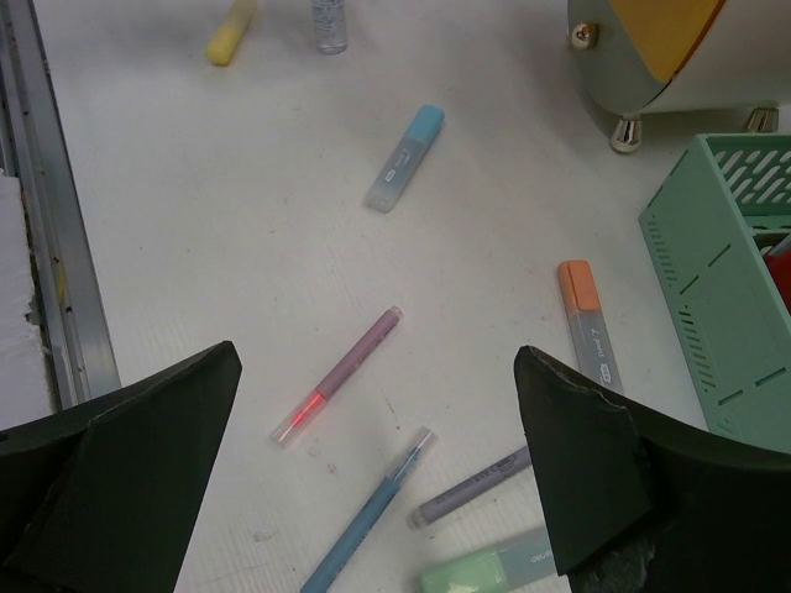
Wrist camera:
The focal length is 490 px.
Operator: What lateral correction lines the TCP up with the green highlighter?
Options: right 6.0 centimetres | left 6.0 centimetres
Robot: right 6.0 centimetres
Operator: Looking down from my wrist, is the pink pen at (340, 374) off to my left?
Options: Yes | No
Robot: Yes
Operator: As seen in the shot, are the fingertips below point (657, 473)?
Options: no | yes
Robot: no
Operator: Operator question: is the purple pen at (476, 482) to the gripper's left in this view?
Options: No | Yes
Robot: No
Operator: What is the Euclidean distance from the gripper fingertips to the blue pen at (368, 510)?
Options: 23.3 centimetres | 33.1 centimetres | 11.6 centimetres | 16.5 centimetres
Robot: 16.5 centimetres
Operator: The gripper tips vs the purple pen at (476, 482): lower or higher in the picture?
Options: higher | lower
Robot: higher
